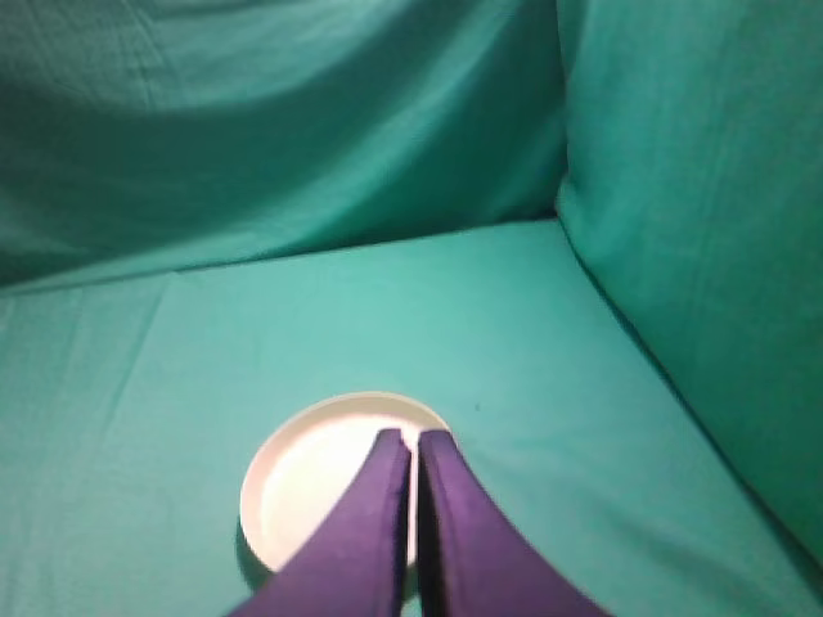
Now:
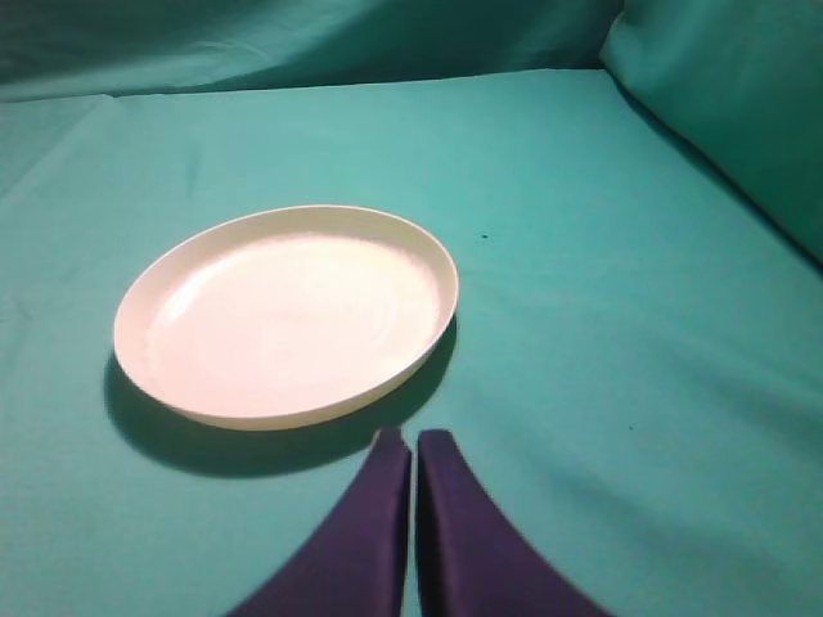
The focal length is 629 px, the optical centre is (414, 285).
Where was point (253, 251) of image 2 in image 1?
[317, 427]
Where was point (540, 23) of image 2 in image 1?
[505, 188]
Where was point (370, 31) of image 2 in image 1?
[375, 206]
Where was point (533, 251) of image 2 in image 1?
[512, 412]
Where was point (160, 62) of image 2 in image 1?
[212, 242]
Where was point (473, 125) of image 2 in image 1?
[461, 290]
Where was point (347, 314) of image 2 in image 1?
hidden
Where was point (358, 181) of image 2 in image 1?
[381, 353]
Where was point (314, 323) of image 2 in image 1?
hidden
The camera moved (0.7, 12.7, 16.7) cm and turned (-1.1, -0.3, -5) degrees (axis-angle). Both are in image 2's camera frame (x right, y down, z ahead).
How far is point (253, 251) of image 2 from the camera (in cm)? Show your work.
In image 1: (317, 427)
Lens distortion: small
Corrected for the turn = (317, 427) rotated by (1.1, 0.3, 5) degrees = (309, 405)
Shift in y = 405 - 251 = 154 px
Pixels from centre = 405 - 285 = 120 px
Depth = (focal length × move down - pixels from centre × move ahead) / shift = (629 × 12.7 - 120 × 16.7) / 154 = (7988.3 - 2004) / 154 = 5984.3 / 154 = 38.9 cm
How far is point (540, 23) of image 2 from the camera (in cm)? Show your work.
In image 1: (505, 188)
Lens distortion: small
Corrected for the turn = (505, 188) rotated by (1.1, 0.3, 5) degrees = (517, 184)
Shift in y = 184 - 23 = 161 px
Pixels from centre = 184 - 285 = -101 px
Depth = (focal length × move down - pixels from centre × move ahead) / shift = (629 × 12.7 - (-101) × 16.7) / 161 = (7988.3 - (-1686.7)) / 161 = 9675 / 161 = 60.1 cm
